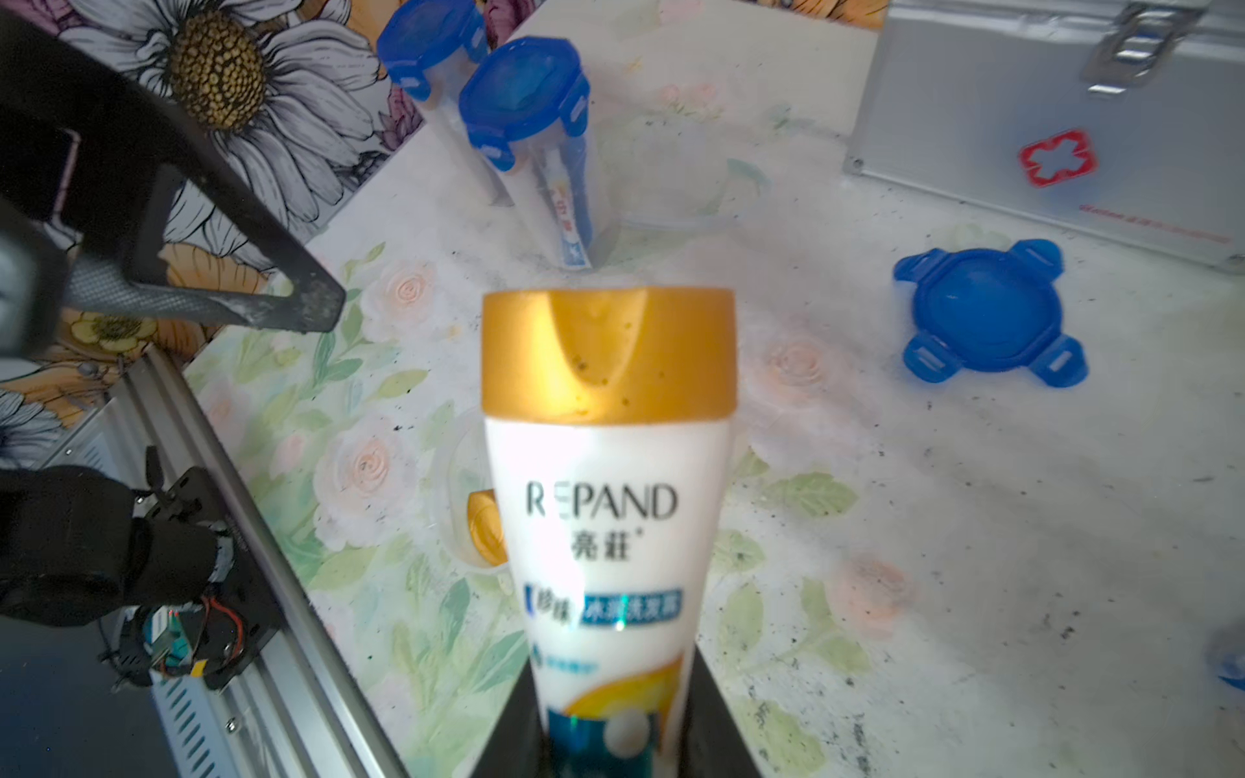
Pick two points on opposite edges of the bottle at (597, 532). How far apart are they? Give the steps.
Real size ≈ 3.3 cm
Edges: (504, 532), (715, 532)
Apparent size = 715 - 504 = 211 px
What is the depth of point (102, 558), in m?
0.28
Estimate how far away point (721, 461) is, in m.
0.07
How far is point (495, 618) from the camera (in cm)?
31.7
